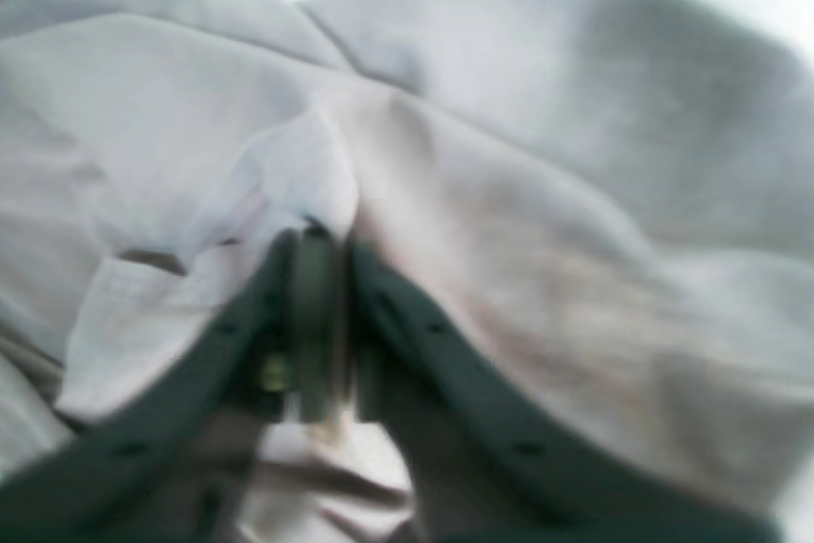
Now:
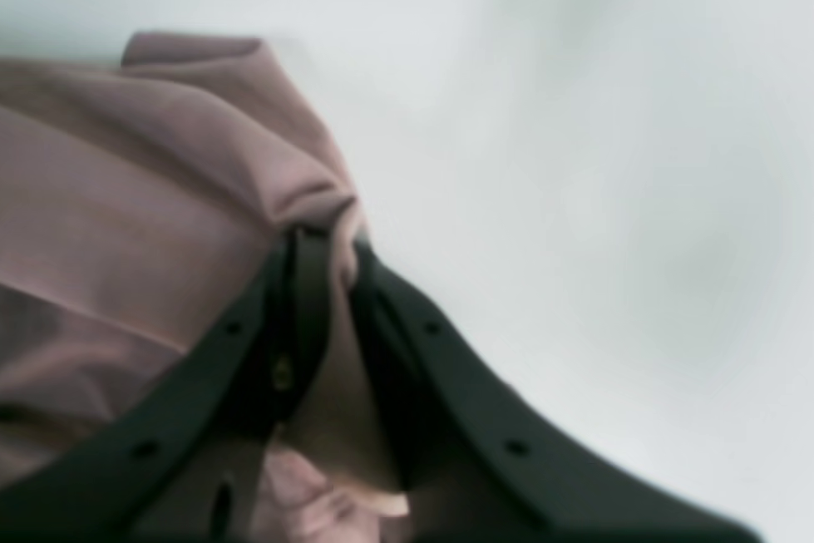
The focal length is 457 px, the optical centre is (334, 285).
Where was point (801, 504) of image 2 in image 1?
out of view
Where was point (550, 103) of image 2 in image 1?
out of view
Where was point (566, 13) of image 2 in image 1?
out of view
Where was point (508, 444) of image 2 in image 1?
on the gripper
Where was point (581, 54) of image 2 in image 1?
out of view
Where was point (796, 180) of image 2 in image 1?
out of view
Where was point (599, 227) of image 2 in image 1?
out of view
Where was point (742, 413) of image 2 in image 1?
out of view
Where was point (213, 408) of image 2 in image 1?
on the gripper
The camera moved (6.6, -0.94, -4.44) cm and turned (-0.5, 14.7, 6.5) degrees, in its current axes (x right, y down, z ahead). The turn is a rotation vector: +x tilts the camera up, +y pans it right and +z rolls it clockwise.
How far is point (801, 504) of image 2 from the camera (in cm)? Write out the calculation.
Match in image 1: out of view, so can't triangulate
Depth by eye: about 18.1 cm
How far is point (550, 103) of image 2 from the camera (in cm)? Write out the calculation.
Match in image 1: out of view, so can't triangulate
Depth by eye: about 20.3 cm
